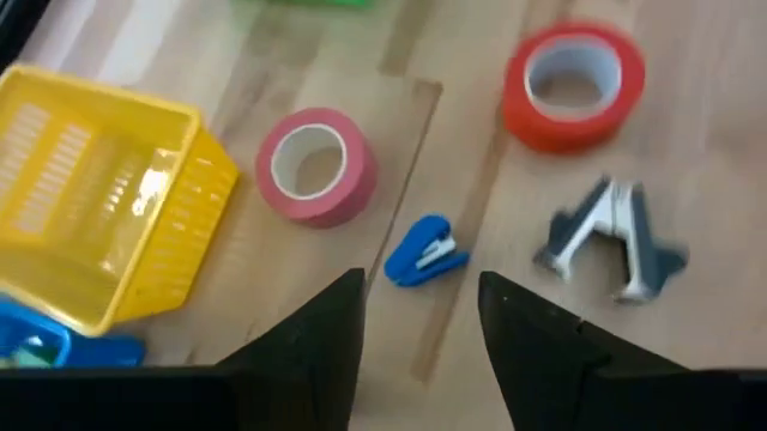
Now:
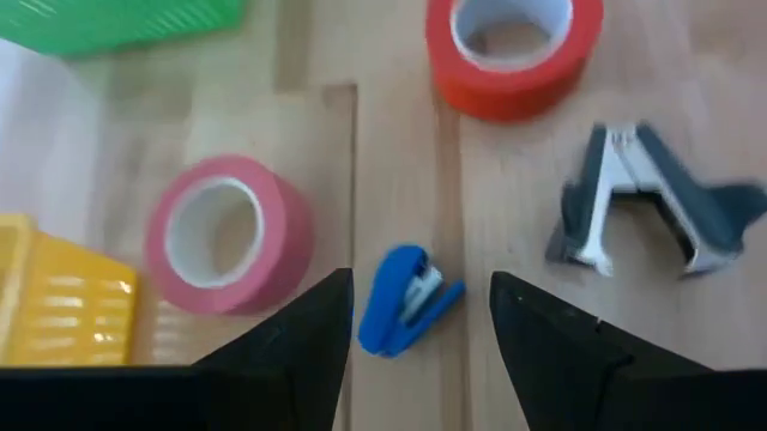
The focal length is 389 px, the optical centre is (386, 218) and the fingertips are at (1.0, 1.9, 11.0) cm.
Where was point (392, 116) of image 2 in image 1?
[461, 119]
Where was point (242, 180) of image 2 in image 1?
[338, 131]
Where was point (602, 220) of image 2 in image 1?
[576, 247]
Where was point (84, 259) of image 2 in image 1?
[216, 152]
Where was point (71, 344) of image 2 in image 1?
[193, 204]
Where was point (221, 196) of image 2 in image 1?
[320, 138]
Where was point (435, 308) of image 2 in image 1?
[444, 265]
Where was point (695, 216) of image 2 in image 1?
[642, 264]
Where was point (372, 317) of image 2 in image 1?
[398, 255]
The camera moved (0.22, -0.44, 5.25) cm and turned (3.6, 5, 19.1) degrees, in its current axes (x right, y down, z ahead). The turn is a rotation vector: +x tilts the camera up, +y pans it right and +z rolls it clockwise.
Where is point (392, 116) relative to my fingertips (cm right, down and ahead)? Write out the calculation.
Match in image 1: (461, 119)
Lens distortion: small
Corrected for the turn = (461, 119) rotated by (-3.6, -5, -19.1) degrees = (395, 132)
Shift in y = 132 - 116 = 16 px
Pixels from centre = 132 - 218 = -86 px
Depth = (focal length * move down - pixels from centre * move ahead) / shift = (389 * (-0.44) - (-86) * 5.25) / 16 = (-171.16 - (-451.5)) / 16 = 280.34 / 16 = 17.5 cm
Right of the camera = (x - centre x) * depth / focal length = (392 - 386) * 17.5 / 389 = 0.3 cm
Down from the camera = (y - centre y) * depth / focal length = (116 - 218) * 17.5 / 389 = -4.6 cm
From the fingertips = (right, down, depth) - fingertips = (0.3, -4.6, 17.5) - (1.0, 1.9, 11.0) = (-0.7, -6.5, 6.5) cm
If I closed now, would that point be between the fingertips? no
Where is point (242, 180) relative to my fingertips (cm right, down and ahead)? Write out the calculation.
Match in image 1: (338, 131)
Lens distortion: small
Corrected for the turn = (338, 131) rotated by (-3.6, -5, -19.1) degrees = (282, 181)
Shift in x = 282 - 242 = 40 px
Pixels from centre = 282 - 386 = -104 px
Depth = (focal length * move right - pixels from centre * move ahead) / shift = (389 * 0.22 - (-104) * 5.25) / 40 = (85.58 - (-546)) / 40 = 631.58 / 40 = 15.8 cm
Right of the camera = (x - centre x) * depth / focal length = (242 - 386) * 15.8 / 389 = -5.8 cm
Down from the camera = (y - centre y) * depth / focal length = (180 - 218) * 15.8 / 389 = -1.5 cm
From the fingertips = (right, down, depth) - fingertips = (-5.8, -1.5, 15.8) - (1.0, 1.9, 11.0) = (-6.8, -3.4, 4.8) cm
If I closed now, would that point be between the fingertips? no
